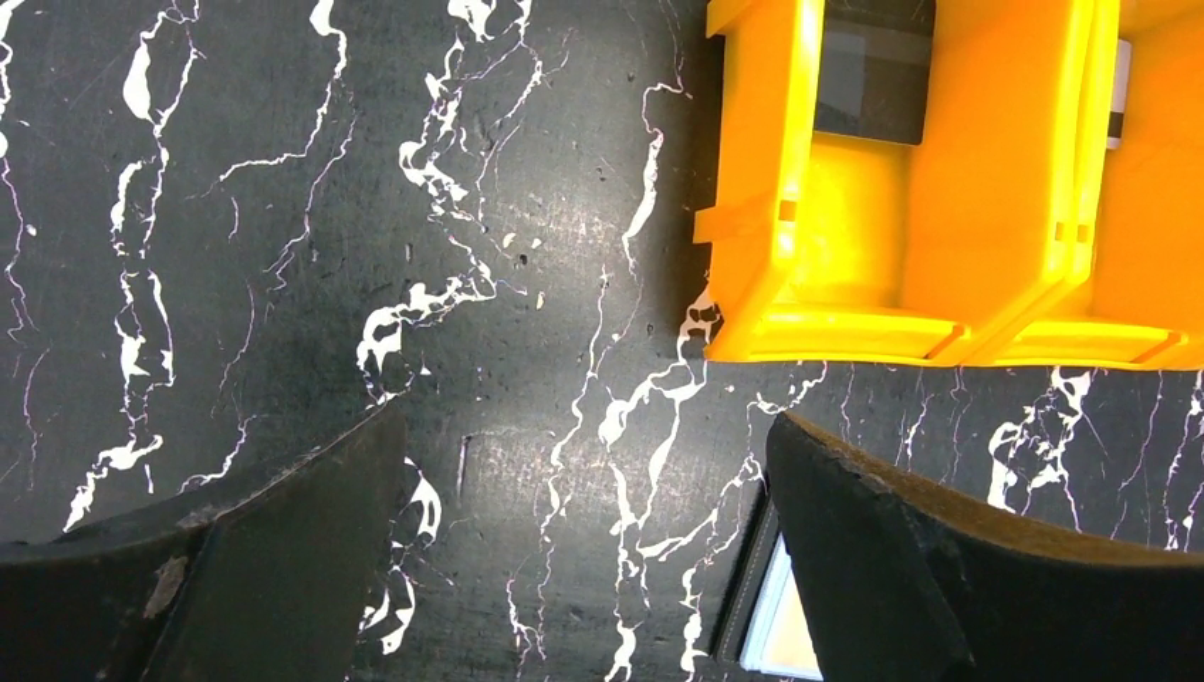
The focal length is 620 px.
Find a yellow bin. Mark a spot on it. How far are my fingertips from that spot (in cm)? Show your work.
Where the fingertips would meet: at (581, 420), depth ~ 14.9 cm
Yellow bin: at (896, 252), depth ~ 29.3 cm
Ahead = object depth - fingertip depth = 29.3 - 14.9 = 14.4 cm
Right of the fingertips ~ 14.9 cm
Down from the fingertips ~ -6.3 cm
Total distance = sqrt(ahead**2 + right**2 + down**2) = sqrt(14.4**2 + 14.9**2 + (-6.3)**2) = 21.7 cm
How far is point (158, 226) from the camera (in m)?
0.230
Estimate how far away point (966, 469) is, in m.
0.321
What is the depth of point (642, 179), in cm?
26.9
